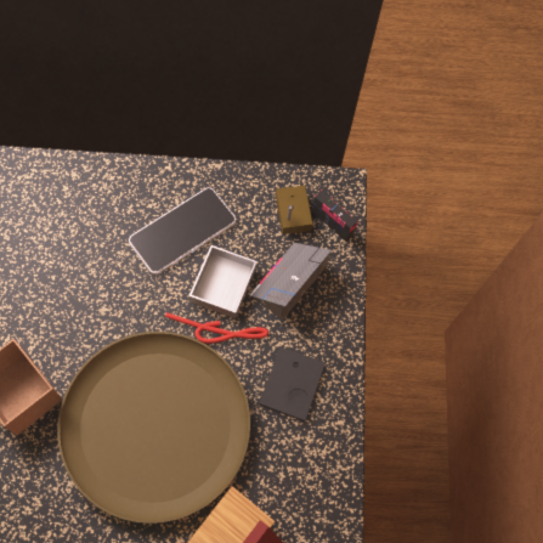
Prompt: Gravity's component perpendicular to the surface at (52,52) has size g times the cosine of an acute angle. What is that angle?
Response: approx. 90 deg

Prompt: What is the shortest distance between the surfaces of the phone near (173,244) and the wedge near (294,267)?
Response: approx. 3 inches

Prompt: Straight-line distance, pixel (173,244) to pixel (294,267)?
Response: approx. 7 inches

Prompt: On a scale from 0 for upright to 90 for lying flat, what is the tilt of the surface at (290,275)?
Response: approx. 46 deg

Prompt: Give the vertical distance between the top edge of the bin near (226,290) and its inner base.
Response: approx. 1 inch

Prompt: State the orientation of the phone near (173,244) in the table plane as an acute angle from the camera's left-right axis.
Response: approx. 37 deg

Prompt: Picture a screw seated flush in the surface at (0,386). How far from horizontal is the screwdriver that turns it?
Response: approx. 90 deg

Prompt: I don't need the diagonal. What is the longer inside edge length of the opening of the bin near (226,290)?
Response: approx. 3 inches

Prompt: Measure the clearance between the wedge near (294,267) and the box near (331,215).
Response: approx. 2 inches

